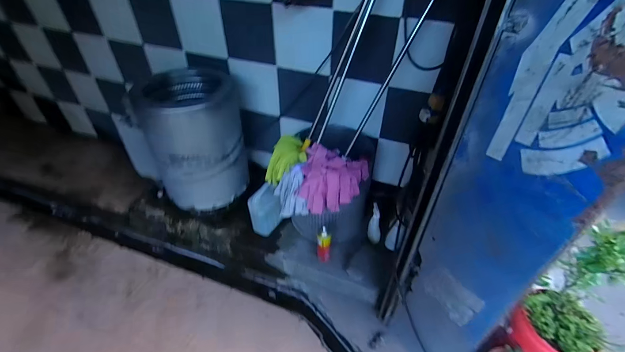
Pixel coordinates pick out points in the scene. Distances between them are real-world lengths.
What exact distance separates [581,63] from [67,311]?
85.32 inches

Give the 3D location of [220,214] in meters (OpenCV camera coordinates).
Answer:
(-0.542, 0.227, 1.780)

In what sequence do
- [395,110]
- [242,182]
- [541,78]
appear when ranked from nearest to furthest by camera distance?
[541,78], [395,110], [242,182]

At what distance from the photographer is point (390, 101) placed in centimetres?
150.4

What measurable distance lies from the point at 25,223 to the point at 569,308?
320.5 centimetres

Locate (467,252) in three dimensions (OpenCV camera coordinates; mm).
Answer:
(497, 245, 941)

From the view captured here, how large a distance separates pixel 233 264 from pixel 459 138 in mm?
1462

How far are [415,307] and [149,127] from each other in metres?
1.452

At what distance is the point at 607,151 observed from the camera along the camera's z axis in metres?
0.538

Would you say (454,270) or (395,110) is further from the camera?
(395,110)

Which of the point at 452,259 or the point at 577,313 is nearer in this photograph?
the point at 452,259

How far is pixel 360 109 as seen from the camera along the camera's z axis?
1402 millimetres

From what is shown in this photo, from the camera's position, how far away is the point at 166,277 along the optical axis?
1.711 meters

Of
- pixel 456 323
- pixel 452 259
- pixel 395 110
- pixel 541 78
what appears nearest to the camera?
pixel 541 78

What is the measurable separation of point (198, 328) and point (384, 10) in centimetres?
168.9

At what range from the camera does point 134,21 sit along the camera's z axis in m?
1.838

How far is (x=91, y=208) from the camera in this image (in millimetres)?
2163

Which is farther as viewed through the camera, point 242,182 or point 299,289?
point 242,182

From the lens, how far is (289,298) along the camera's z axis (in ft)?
5.514

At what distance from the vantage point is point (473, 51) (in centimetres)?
62.1

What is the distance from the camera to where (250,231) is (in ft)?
5.940

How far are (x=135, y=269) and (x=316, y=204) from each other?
116.3cm

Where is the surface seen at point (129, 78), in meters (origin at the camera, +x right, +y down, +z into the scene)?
(-1.311, -0.704, 2.192)
